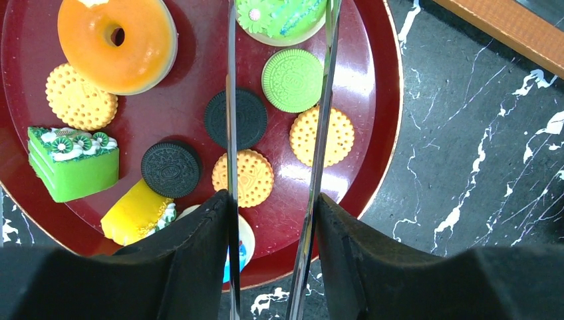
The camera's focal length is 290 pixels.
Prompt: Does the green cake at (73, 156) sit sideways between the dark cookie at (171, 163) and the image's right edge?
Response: No

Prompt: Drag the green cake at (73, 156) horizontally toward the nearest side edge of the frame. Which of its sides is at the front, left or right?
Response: Left

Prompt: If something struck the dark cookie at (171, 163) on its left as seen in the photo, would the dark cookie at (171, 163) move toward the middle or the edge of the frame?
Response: The middle

